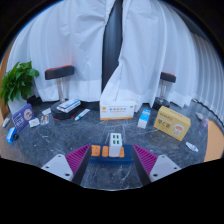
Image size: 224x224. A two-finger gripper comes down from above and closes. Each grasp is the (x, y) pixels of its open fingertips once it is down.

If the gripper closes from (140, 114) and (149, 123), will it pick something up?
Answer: No

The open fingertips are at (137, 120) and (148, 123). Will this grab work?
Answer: Yes

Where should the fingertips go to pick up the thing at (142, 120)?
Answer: [[137, 118], [149, 123]]

